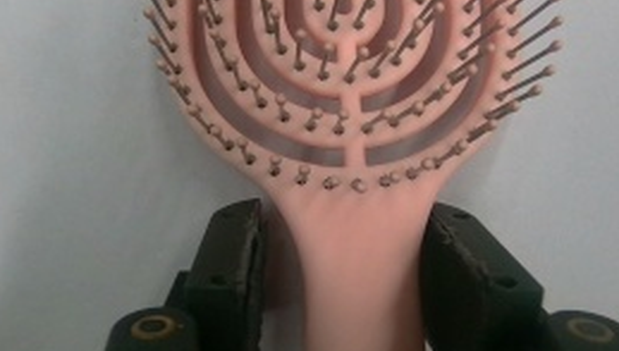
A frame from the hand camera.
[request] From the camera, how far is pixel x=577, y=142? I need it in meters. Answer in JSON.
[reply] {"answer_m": 0.115}
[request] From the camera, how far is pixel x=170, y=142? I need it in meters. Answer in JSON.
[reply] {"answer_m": 0.114}
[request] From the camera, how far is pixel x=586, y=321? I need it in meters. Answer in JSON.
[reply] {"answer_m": 0.068}
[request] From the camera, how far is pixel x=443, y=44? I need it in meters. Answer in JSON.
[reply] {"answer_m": 0.086}
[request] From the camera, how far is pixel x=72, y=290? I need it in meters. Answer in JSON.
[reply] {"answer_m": 0.111}
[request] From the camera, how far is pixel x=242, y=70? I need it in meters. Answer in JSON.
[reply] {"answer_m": 0.083}
